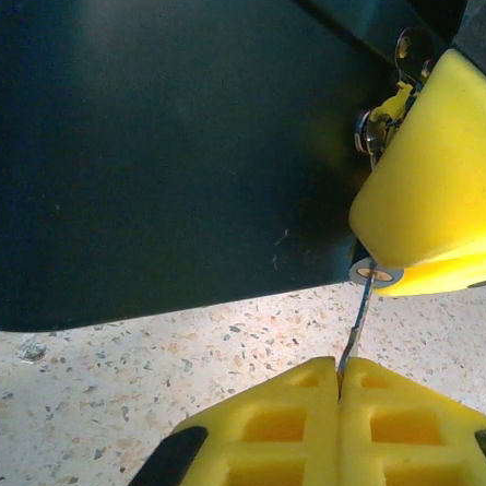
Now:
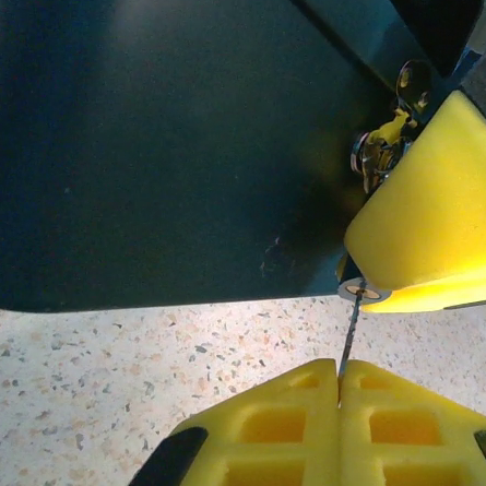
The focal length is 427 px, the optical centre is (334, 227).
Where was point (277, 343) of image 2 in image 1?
[309, 323]
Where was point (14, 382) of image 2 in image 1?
[62, 360]
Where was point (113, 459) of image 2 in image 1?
[157, 430]
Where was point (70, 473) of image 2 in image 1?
[118, 442]
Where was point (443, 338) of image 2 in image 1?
[477, 316]
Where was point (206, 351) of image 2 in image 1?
[240, 330]
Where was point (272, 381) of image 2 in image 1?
on the gripper
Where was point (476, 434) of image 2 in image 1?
on the gripper
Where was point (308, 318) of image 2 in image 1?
[338, 299]
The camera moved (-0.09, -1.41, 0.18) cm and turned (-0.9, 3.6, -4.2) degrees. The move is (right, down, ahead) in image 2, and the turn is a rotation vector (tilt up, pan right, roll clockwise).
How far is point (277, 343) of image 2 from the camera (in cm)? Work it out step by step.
Same point in image 1: (309, 323)
Lens distortion: small
Corrected for the turn = (309, 323) rotated by (0.9, -3.6, 4.2) degrees = (275, 313)
Parallax in y = 313 − 343 = -30 px
Pixels from centre = 313 − 227 = 86 px
Depth = (focal length × move down − pixels from centre × move ahead) ÷ parallax = (427 × (-1.41) − 86 × 0.18) ÷ (-30) = (-602.07 − 15.48) ÷ (-30) = -617.55 ÷ (-30) = 20.6 cm
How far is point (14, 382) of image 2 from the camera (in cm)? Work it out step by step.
Same point in image 1: (62, 360)
Lens distortion: small
Corrected for the turn = (62, 360) rotated by (0.9, -3.6, 4.2) degrees = (15, 336)
Parallax in y = 336 − 382 = -46 px
Pixels from centre = 336 − 227 = 109 px
Depth = (focal length × move down − pixels from centre × move ahead) ÷ parallax = (427 × (-1.41) − 109 × 0.18) ÷ (-46) = (-602.07 − 19.62) ÷ (-46) = -621.69 ÷ (-46) = 13.5 cm
